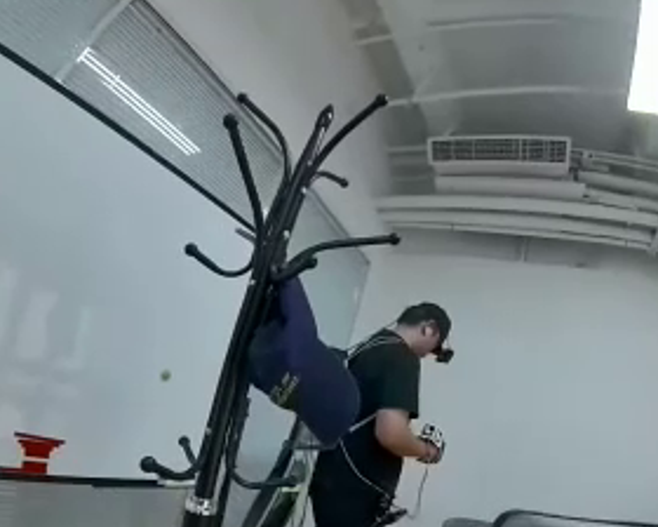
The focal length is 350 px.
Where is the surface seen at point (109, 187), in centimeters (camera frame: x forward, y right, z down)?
(90.6, -56.2, -22.1)

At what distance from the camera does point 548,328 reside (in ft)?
7.249

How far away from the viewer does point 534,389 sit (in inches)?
79.60

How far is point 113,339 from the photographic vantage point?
2.900 feet

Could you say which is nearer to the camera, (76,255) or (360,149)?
(76,255)

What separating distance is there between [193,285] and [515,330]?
2155mm

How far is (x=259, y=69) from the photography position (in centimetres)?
180.6

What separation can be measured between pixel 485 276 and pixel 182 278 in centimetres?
226.6

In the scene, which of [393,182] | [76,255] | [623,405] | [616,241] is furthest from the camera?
[393,182]

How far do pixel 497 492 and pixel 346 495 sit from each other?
1.334 meters

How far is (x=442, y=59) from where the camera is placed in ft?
7.492

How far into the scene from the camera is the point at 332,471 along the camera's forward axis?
3.809 feet

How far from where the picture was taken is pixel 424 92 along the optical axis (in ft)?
7.710

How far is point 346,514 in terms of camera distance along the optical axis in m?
1.085

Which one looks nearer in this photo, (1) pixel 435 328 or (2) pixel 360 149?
(1) pixel 435 328

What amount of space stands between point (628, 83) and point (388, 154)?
5.995ft

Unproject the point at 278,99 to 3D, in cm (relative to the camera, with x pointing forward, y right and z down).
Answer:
(192.5, -27.1, -85.9)

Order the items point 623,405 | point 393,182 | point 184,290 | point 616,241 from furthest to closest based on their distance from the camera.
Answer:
point 393,182 > point 616,241 > point 623,405 > point 184,290

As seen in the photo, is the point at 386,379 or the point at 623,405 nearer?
the point at 386,379

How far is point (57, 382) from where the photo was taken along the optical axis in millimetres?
748

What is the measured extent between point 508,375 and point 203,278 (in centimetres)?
204.1

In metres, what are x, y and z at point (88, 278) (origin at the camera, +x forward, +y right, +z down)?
(0.848, -0.602, 0.006)

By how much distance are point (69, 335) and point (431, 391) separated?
2.171 meters
